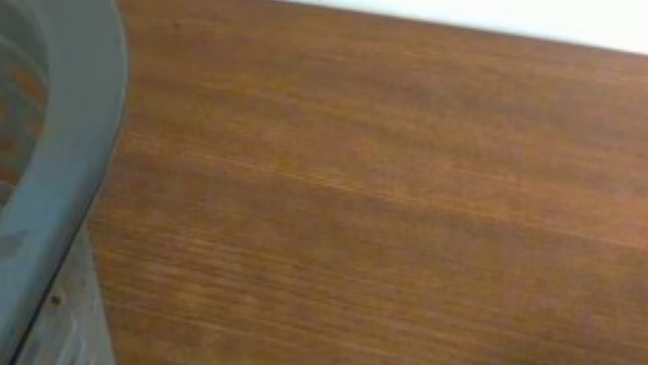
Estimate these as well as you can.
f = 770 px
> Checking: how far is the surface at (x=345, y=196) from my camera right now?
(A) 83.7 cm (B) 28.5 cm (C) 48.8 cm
(C)
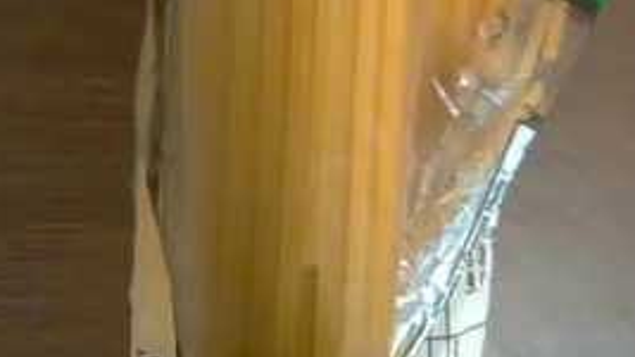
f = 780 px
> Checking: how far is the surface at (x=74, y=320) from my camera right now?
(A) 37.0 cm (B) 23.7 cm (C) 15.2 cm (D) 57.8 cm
(C)
